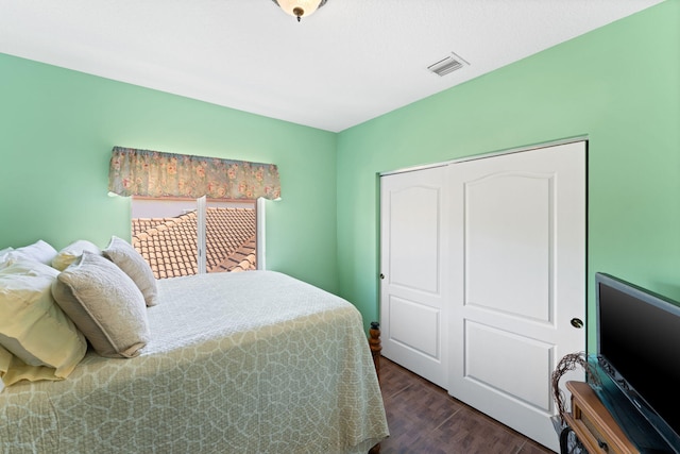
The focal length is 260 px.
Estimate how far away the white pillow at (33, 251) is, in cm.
156.2
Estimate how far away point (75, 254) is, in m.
1.444
